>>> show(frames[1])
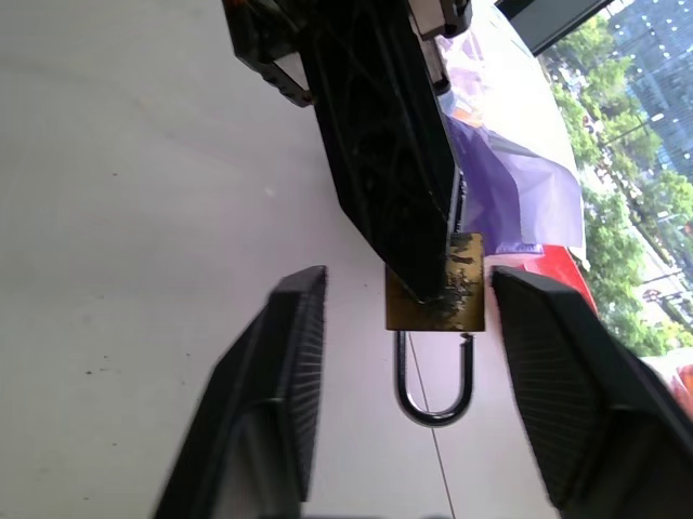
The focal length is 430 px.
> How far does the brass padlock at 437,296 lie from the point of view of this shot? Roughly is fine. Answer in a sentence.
The brass padlock at 437,296 sits about 10 centimetres away.
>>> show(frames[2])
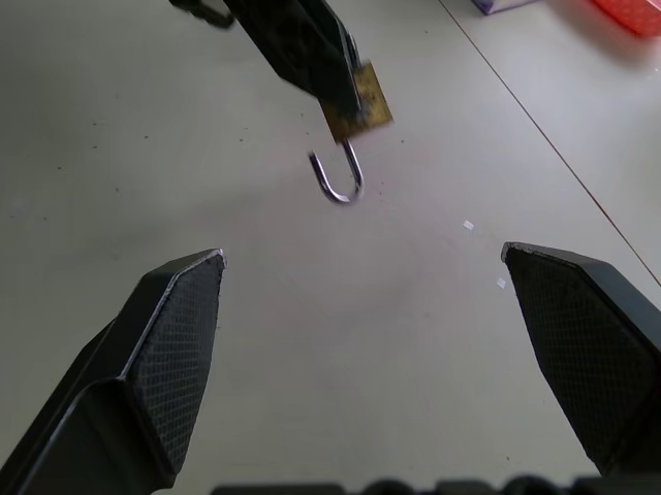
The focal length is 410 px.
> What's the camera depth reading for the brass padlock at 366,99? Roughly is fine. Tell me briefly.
Close to 15 centimetres.
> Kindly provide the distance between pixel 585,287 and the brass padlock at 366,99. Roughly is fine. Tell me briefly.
roughly 11 centimetres
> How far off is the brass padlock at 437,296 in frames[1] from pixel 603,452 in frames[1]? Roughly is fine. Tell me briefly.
5 centimetres or so.
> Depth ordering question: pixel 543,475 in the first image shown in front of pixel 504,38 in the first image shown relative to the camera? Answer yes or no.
yes
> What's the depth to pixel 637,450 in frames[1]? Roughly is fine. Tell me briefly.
6 centimetres from the camera.
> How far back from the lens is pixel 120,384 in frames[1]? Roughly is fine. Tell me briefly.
Around 16 centimetres.
